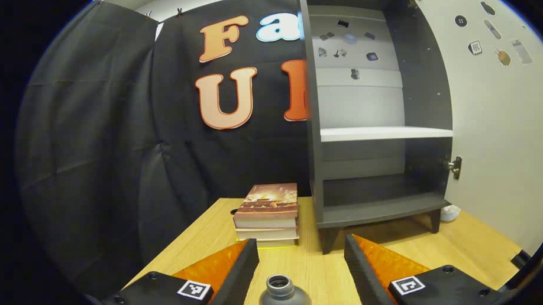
(1) What's the camera depth reading for the spot at <443, 59>? Tell me briefly.
Solution: Roughly 27.2 cm.
(2) I need the actual distance from the cabinet at <374, 117> to the spot at <242, 211>, not the on-screen one. Tell me briefly.
Solution: The distance is about 55.1 cm.
(3) Compute the depth of the spot at <173, 129> in camera coordinates. Tell me briefly.
Solution: Somewhere near 90.4 cm.
(4) What is the direct line distance between the spot at <443, 59> and the spot at <256, 188>? Tell me briefly.
Solution: ~74.5 cm
(5) What's the depth of the cabinet at <374, 117> in this frame? Tell me briefly.
Solution: The cabinet at <374, 117> sits about 59.0 cm away.
